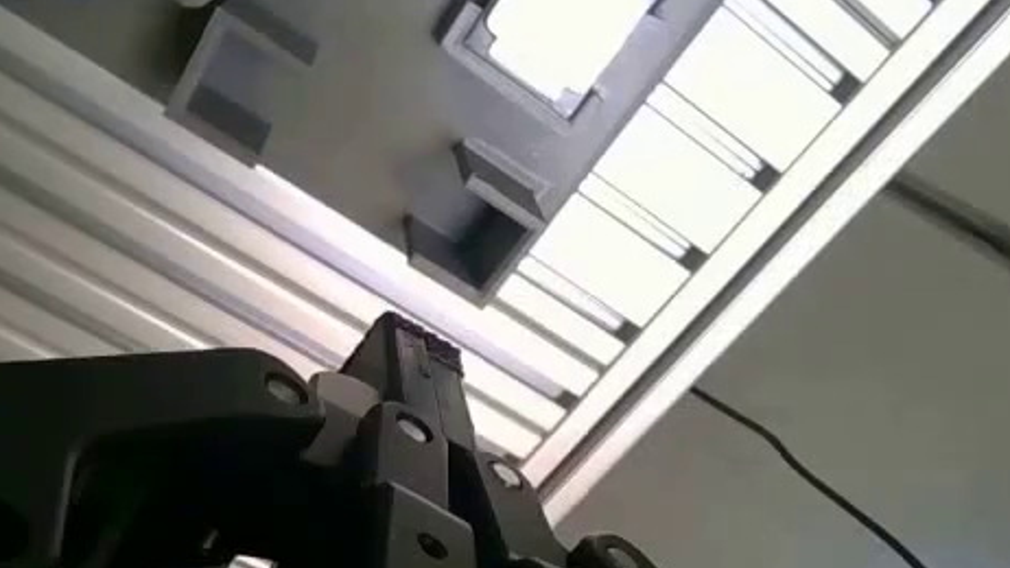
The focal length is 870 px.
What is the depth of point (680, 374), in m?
0.372
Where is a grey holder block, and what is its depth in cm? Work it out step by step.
Position in the image: (230, 88)
Opposite edges: (206, 139), (273, 16)
Apparent size = sqrt((273 - 206)**2 + (139 - 16)**2) = 140 px
Actual size ~ 4.6 cm
Depth = focal length * actual size / apparent size = 870 * 4.6 / 140 = 28.6 cm
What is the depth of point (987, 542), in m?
1.550
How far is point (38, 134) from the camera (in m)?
0.317
